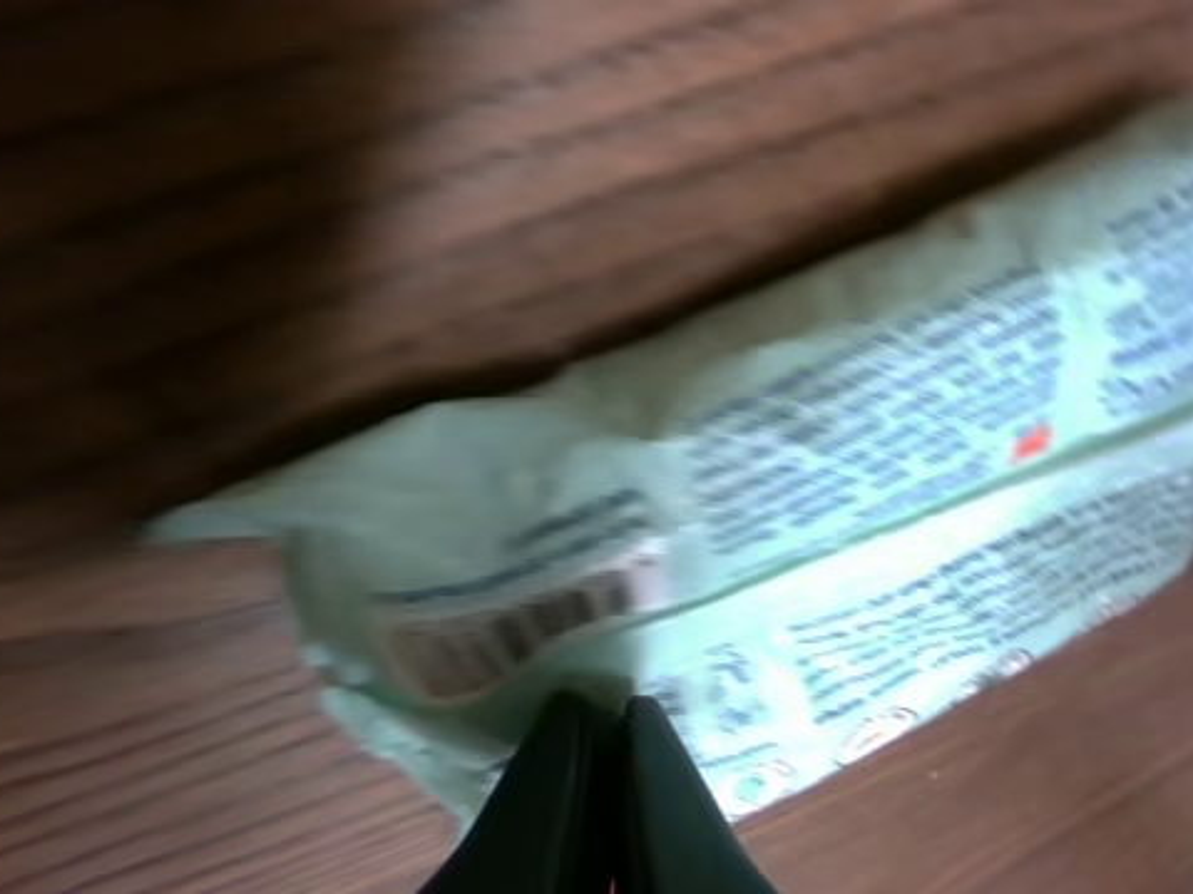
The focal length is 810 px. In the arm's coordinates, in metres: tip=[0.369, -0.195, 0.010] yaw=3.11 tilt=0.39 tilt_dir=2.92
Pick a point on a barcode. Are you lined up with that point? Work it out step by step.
Barcode: at (458, 654)
Going straight down, the gripper lands at: (546, 636)
Offset right in the picture ≈ -0.015 m
Offset up in the picture ≈ 0.017 m, ignoring height (the point only appears below the landing spot because of the viewpoint)
Picture right, in the arm's axes = (cos(yaw), sin(yaw)) = (cos(3.11), sin(3.11)) = (-1.000, 0.032)
Picture up, in the arm's axes = (-sin(yaw), cos(yaw)) = (-0.032, -1.000)
Move = offset right × picture right + offset up × picture up = -0.015 × (-1.000, 0.032) + 0.017 × (-0.032, -1.000) = (0.014, -0.017) m
Target = tip + move = (0.369, -0.195) + (0.014, -0.017) = (0.383, -0.212) m
Length of the move = √(0.014² + (-0.017)²) = 0.022 m
Lined up (within 0.02 m)? 0.022 ≥ 0.02, so no
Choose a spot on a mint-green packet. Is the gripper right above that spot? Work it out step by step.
Mint-green packet: at (823, 500)
Going straight down, the gripper lands at: (546, 636)
Offset right in the picture ≈ 0.024 m
Offset up in the picture ≈ 0.030 m
Picture right, in the arm's axes = (cos(yaw), sin(yaw)) = (cos(3.11), sin(3.11)) = (-1.000, 0.032)
Picture up, in the arm's axes = (-sin(yaw), cos(yaw)) = (-0.032, -1.000)
Move = offset right × picture right + offset up × picture up = 0.024 × (-1.000, 0.032) + 0.030 × (-0.032, -1.000) = (-0.025, -0.029) m
Target = tip + move = (0.369, -0.195) + (-0.025, -0.029) = (0.344, -0.224) m
Length of the move = √((-0.025)² + (-0.029)²) = 0.038 m
Lined up (within 0.02 m)? 0.038 ≥ 0.02, so no
